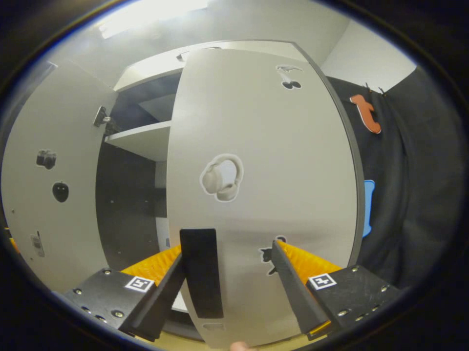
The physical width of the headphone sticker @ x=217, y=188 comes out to 4.6cm.
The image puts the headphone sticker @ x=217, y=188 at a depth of 17.8cm.
